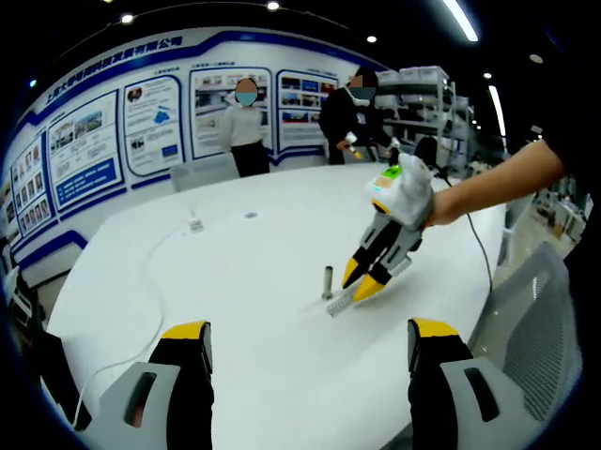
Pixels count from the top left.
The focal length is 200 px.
<question>Depth reading at the point at x=266, y=142 in centimetres? Return JSON.</question>
<answer>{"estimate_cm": 217.2}</answer>
<question>Between the spring at x=340, y=302 and the point at x=225, y=236, what's the distance in centimetres? Return JSON.</question>
<answer>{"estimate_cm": 32.9}</answer>
<question>Does this frame include the table? Return JSON.</question>
<answer>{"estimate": true}</answer>
